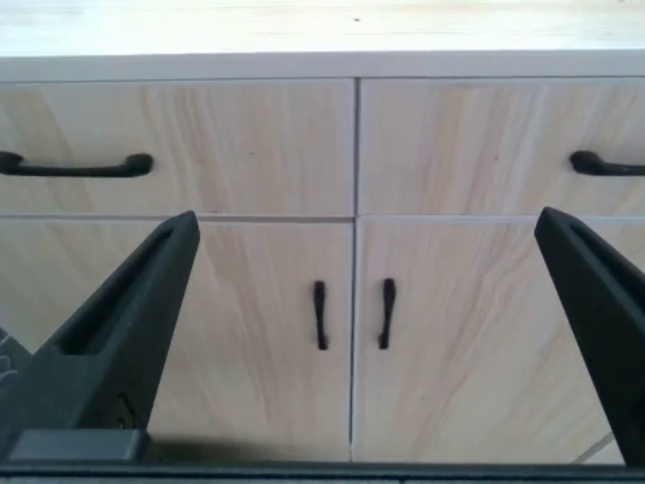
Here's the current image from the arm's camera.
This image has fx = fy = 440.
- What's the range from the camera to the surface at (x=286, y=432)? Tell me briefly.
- The estimated depth of the surface at (x=286, y=432) from the camera is 809 mm.
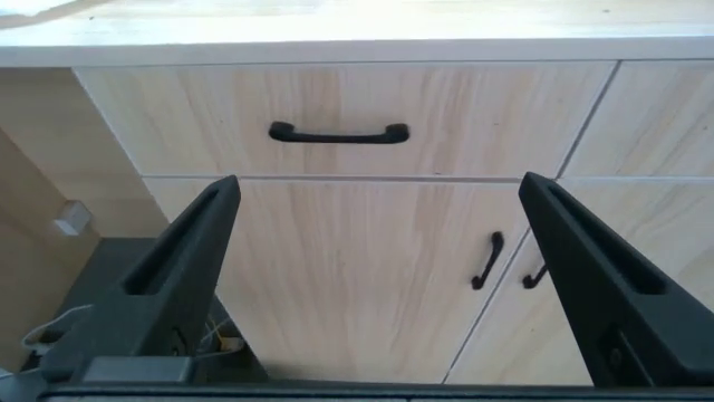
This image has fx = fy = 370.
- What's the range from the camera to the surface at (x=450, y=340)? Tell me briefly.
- The estimated depth of the surface at (x=450, y=340) from the camera is 759 mm.
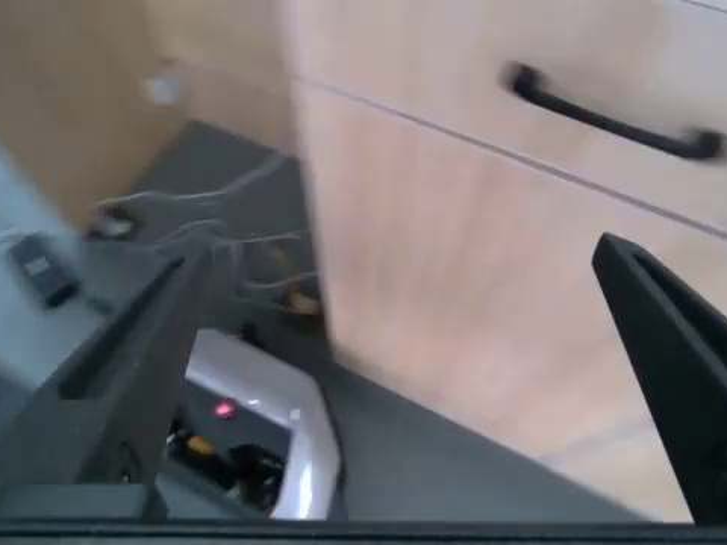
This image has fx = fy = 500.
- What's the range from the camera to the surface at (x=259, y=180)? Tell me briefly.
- The estimated depth of the surface at (x=259, y=180) from the camera is 1268 mm.
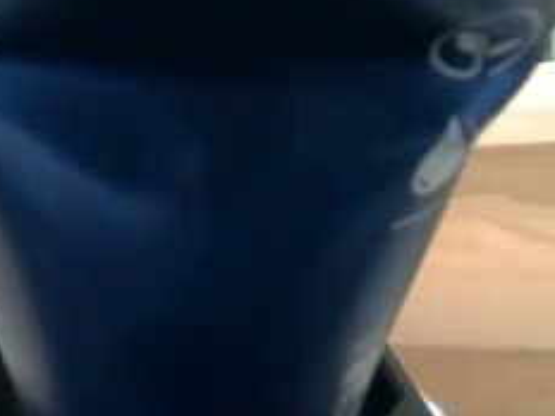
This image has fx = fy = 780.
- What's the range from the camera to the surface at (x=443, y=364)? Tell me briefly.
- The estimated depth of the surface at (x=443, y=364) from the camera is 504 mm.
